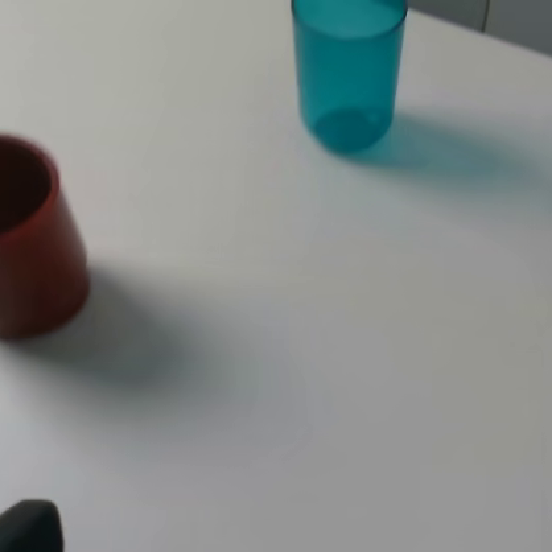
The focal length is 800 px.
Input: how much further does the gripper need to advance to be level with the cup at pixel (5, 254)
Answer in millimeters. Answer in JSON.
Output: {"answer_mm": 257}
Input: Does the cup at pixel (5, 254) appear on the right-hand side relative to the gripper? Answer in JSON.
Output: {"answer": false}
